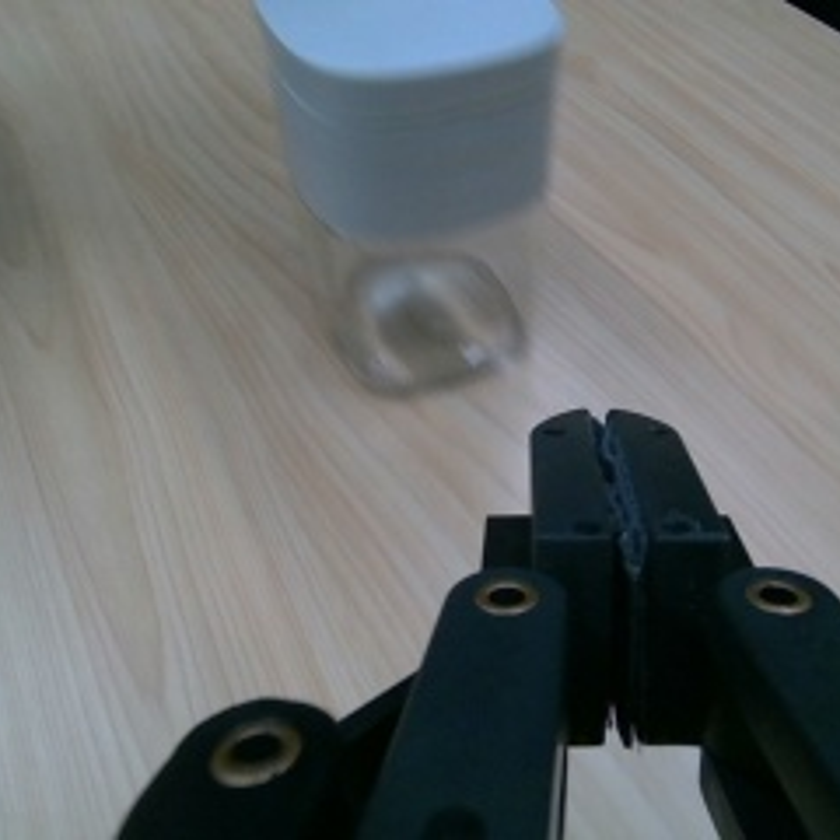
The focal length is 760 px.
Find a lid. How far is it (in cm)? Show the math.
Location: (379, 61)
Edge pixels: (274, 61), (551, 61)
Size in the image = 551 - 274 = 277 px
Actual size ≈ 6.9 cm
Distance from the camera = focal length × actual size / size in the image = 760 × 6.9 / 277 = 18.9 cm
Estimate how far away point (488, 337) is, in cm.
29.0
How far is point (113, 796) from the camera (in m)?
0.183
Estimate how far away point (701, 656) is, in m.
0.076
